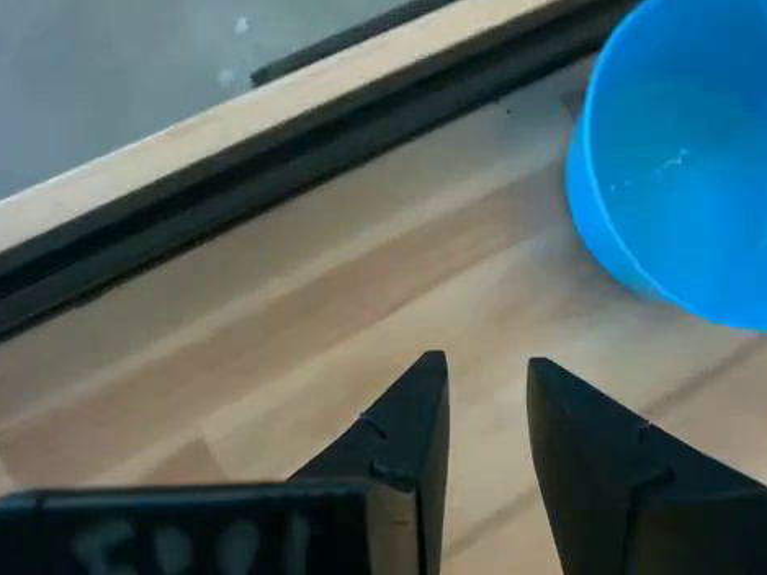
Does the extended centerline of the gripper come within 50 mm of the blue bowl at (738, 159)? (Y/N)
N

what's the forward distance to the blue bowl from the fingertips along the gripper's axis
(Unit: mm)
124 mm

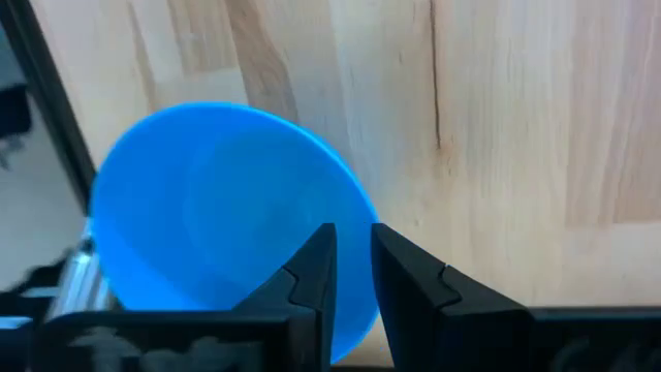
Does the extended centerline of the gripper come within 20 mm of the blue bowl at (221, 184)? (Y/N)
N

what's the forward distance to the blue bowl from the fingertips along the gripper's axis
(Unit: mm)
43 mm

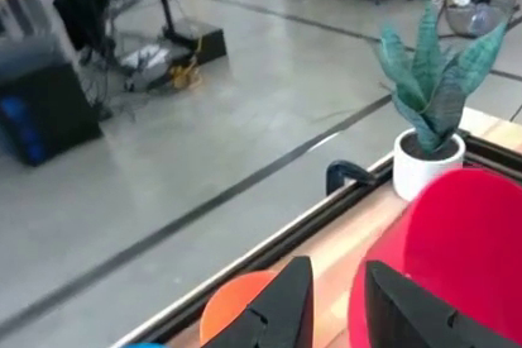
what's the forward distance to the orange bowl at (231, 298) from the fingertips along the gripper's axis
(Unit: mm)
290 mm

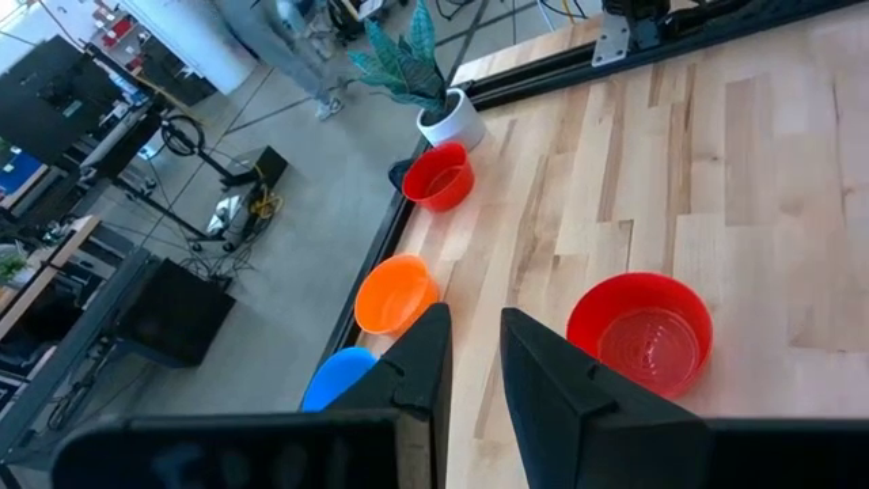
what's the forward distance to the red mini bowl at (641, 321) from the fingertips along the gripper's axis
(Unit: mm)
276 mm

